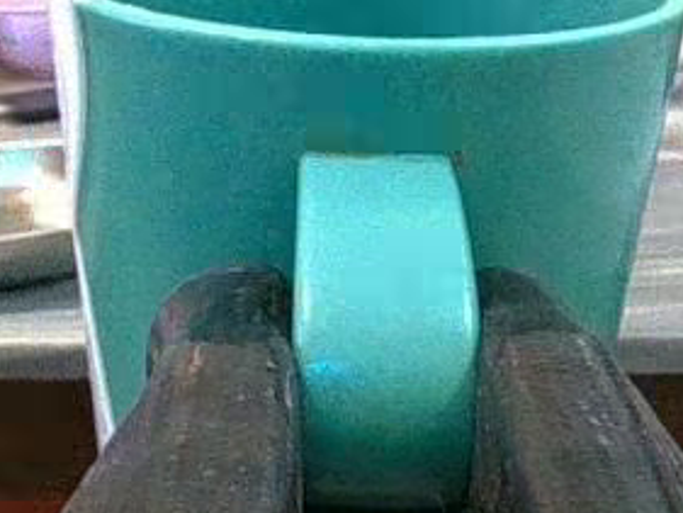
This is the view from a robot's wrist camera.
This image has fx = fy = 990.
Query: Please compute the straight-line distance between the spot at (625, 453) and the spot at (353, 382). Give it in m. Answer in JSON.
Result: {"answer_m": 0.020}
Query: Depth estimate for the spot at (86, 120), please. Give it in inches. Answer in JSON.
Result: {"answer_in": 4.2}
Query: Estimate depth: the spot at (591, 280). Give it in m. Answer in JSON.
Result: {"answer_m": 0.116}
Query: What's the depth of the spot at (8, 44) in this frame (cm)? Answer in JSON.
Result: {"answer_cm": 81.3}
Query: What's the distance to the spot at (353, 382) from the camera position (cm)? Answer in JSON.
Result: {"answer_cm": 7.4}
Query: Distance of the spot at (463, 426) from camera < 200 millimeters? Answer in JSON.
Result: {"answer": true}
